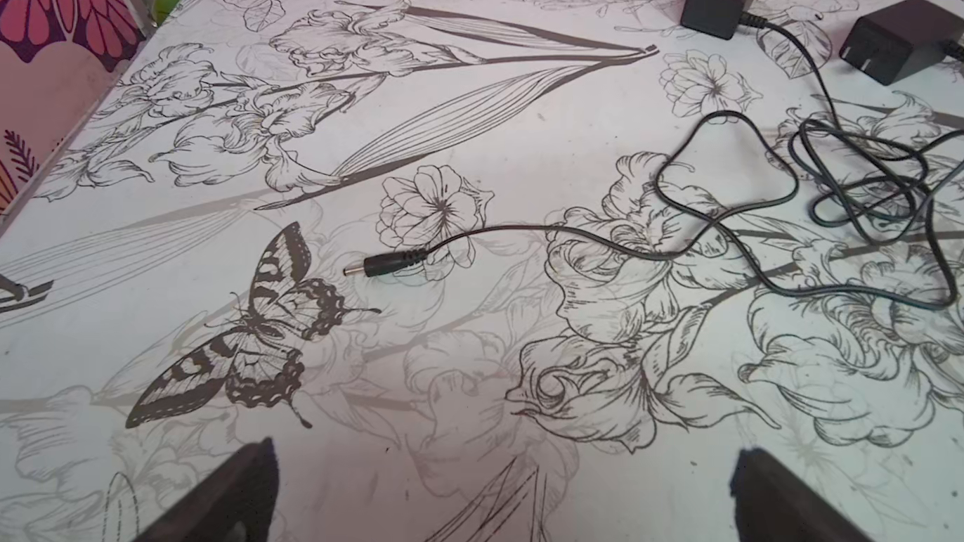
> Find the true width of the plug at [900, 40]. Round it.
4 cm or so.
